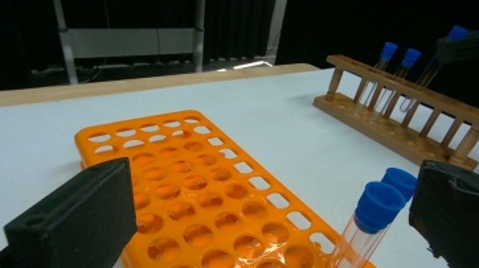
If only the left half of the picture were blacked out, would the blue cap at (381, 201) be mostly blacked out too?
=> No.
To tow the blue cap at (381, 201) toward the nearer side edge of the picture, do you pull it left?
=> No.
